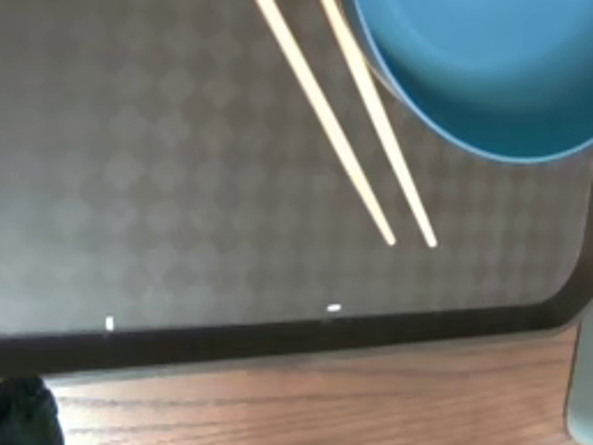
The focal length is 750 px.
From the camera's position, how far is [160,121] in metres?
0.305

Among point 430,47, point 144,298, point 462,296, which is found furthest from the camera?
point 462,296

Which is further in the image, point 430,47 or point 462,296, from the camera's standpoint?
point 462,296

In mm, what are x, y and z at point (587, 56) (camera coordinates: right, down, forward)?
(149, -85, 363)

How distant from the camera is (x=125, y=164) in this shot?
0.996ft

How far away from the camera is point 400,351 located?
0.372 m

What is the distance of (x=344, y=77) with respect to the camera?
1.098ft

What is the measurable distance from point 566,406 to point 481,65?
0.221 m

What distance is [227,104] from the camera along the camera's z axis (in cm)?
31.5

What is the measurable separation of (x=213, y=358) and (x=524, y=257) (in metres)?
0.179

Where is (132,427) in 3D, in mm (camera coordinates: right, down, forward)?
(-66, 84, 330)

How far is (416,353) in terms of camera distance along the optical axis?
0.388 metres

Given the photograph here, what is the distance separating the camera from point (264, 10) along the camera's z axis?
0.312 metres

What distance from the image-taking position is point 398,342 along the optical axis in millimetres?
371

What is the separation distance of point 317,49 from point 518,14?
11.4 cm

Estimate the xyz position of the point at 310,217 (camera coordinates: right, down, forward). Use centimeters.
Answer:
(0.7, -0.3, 34.3)

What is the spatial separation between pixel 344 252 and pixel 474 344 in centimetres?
9.3

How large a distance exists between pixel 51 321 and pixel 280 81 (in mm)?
131

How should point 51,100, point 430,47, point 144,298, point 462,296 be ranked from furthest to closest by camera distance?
point 462,296 → point 430,47 → point 144,298 → point 51,100

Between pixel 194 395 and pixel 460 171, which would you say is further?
pixel 460 171

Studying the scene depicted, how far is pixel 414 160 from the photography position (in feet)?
1.181

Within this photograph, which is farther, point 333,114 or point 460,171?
point 460,171

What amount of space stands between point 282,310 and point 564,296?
175 mm
